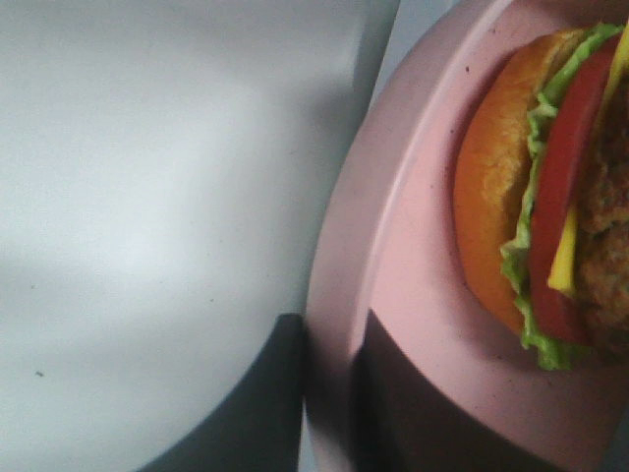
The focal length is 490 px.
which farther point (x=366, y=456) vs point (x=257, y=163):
point (x=257, y=163)
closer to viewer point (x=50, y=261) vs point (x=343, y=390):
point (x=343, y=390)
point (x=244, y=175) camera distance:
0.195 m
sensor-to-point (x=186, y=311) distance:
0.186 m
